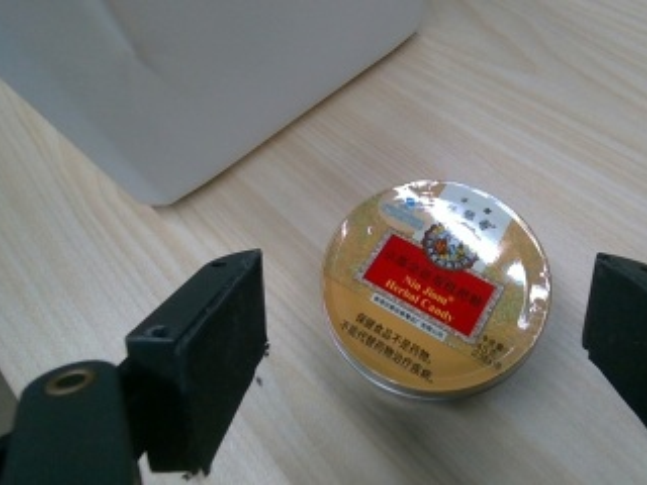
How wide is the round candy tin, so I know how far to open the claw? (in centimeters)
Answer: 6.7 centimeters.
